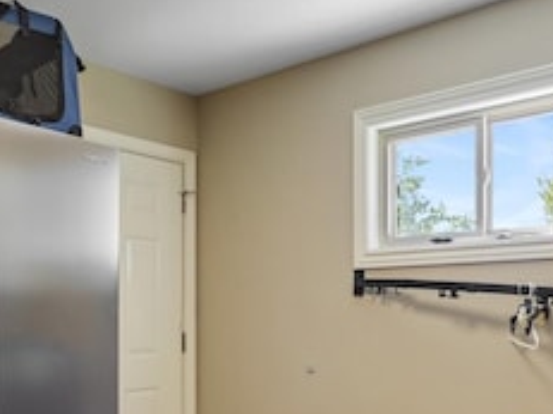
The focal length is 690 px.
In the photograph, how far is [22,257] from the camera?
6.96 feet

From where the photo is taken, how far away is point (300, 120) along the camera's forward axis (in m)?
3.55

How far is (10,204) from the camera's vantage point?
2.12 meters

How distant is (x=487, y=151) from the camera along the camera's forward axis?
9.75ft

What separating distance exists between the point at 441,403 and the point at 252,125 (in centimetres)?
178

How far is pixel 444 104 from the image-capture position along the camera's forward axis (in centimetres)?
302

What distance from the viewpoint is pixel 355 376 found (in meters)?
3.14

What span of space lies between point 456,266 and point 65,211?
1.60 metres

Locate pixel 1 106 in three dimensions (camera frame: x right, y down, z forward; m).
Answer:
(-0.87, -0.30, 2.28)

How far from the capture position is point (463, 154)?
3.07 m

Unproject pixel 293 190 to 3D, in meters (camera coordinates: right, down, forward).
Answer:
(0.09, -0.07, 3.52)

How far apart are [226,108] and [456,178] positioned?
4.65 feet

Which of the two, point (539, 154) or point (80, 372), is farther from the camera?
point (539, 154)

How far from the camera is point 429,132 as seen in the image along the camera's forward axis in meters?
3.18

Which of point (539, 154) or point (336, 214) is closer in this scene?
point (539, 154)

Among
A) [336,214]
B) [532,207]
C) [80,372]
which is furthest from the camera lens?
[336,214]

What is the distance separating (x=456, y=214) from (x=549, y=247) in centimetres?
52

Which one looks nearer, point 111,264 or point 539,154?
point 111,264

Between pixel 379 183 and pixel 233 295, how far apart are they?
3.41ft

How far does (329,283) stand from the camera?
3315 millimetres

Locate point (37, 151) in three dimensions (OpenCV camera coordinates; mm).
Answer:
(-740, -157, 2212)

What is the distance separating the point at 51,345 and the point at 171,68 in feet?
6.15

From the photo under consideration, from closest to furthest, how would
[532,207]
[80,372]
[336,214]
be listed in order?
[80,372], [532,207], [336,214]
